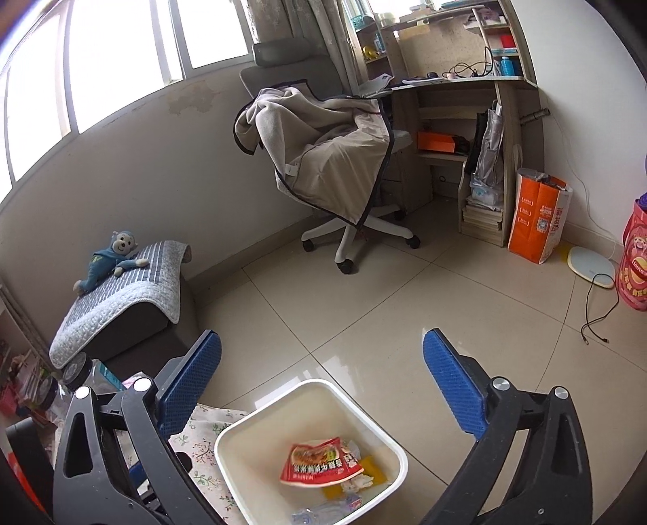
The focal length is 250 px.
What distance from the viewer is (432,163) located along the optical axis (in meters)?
1.21

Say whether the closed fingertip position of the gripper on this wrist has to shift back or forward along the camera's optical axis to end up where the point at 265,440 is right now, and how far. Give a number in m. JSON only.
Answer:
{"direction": "forward", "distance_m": 0.206}

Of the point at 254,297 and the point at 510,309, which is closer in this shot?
the point at 510,309

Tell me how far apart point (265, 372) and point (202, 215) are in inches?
32.80

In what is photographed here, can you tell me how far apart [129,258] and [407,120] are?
1.47 metres

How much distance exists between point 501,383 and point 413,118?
4.717 feet

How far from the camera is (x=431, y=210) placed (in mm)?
1329

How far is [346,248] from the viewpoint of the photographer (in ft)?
3.44

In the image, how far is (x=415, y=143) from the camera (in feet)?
3.97

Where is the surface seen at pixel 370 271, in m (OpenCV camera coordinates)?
(0.190, 0.032, 1.008)

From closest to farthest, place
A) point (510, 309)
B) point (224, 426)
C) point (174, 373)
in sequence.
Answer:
point (174, 373)
point (224, 426)
point (510, 309)

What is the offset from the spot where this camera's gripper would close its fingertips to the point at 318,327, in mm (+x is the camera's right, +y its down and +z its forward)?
(-19, 178, 696)

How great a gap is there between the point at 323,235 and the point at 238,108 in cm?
80.0

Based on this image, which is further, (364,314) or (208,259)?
(208,259)

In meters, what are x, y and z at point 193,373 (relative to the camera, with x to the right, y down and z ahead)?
(-0.049, 0.041, 0.079)

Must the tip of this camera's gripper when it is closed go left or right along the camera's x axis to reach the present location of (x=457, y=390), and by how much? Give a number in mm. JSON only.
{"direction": "right", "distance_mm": 48}

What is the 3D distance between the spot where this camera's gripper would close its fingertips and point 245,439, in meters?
0.33

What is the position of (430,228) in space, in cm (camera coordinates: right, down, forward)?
(53.6, -18.1, 117.6)

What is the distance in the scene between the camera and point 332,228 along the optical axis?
1224 millimetres

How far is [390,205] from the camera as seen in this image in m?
1.30

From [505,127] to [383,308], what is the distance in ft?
2.66

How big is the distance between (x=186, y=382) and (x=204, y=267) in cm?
128.4

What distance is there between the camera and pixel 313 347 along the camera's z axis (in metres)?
0.76

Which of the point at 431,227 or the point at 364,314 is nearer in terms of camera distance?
the point at 364,314

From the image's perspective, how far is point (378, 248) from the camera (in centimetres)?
114.2

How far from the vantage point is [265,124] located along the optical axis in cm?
72.7

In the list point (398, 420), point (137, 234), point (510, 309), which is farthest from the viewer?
point (137, 234)
